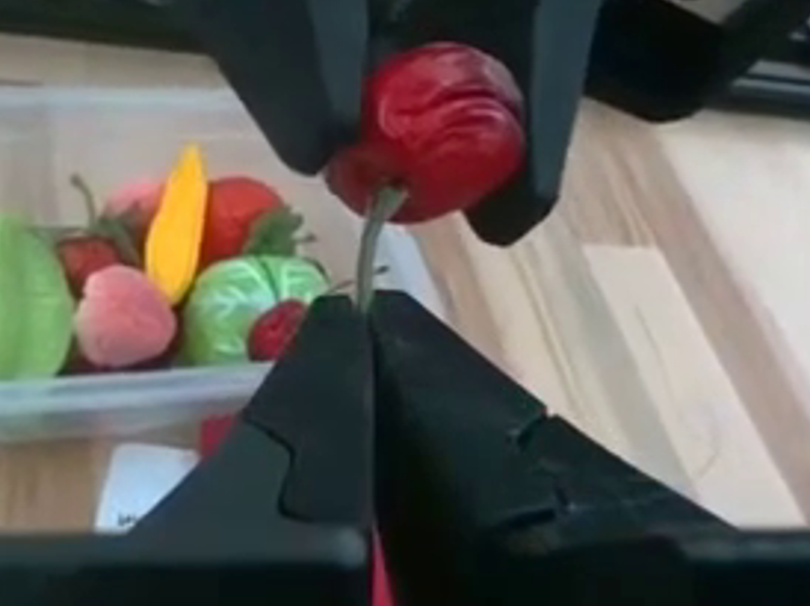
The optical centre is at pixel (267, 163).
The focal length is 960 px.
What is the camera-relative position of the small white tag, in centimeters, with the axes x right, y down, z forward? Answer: (-3.7, 9.5, 29.9)
